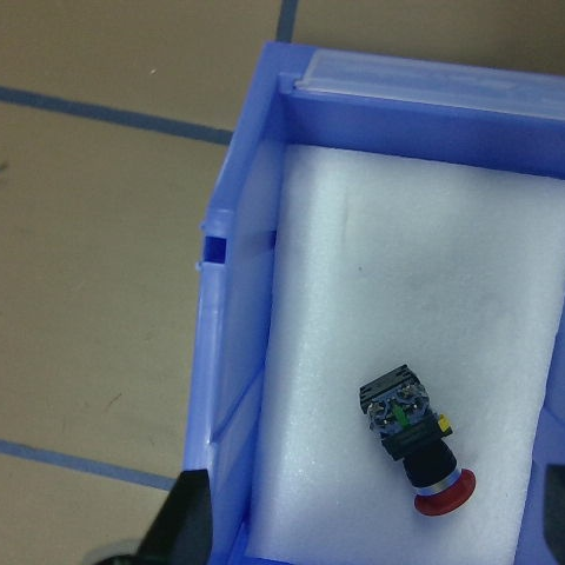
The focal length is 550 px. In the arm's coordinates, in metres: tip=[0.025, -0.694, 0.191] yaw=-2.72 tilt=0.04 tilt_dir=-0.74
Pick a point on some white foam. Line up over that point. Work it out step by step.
White foam: pixel (427, 265)
Where the gripper would land: (358, 359)
Error right in the image ≈ 0.042 m
Error up in the image ≈ 0.055 m
Image right, in the arm's axes = (cos(yaw), sin(yaw)) = (cos(-2.72), sin(-2.72)) = (-0.912, -0.409)
Image up, in the arm's axes = (-sin(yaw), cos(yaw)) = (0.409, -0.912)
Move = error right * image right + error up * image up = 0.042 * (-0.912, -0.409) + 0.055 * (0.409, -0.912) = (-0.016, -0.067) m
Goal = tip + move = (0.025, -0.694) + (-0.016, -0.067) = (0.009, -0.761) m
Length of the move = sqrt((-0.016)^2 + (-0.067)^2) = 0.069 m
Lined up already (within 0.02 m)? 0.069 >= 0.02, so no
